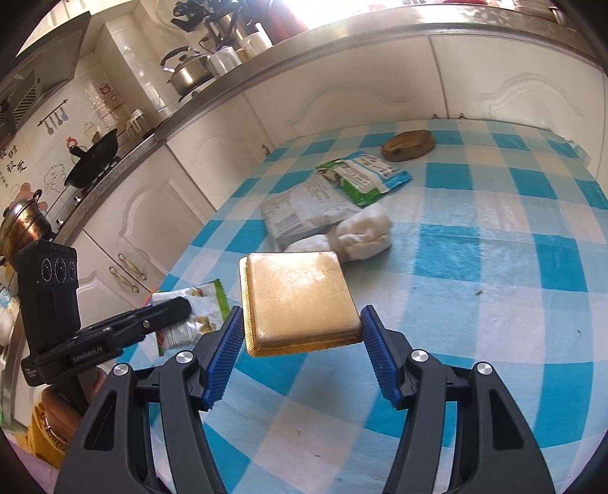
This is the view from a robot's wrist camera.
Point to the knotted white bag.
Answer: [361, 231]
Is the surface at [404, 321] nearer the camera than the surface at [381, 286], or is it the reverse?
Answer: the surface at [404, 321]
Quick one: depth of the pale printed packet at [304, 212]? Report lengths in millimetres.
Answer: about 230 mm
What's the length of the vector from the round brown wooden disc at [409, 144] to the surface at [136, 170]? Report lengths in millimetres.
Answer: about 771 mm
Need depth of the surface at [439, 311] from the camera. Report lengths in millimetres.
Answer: about 136 mm
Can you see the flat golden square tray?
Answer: yes
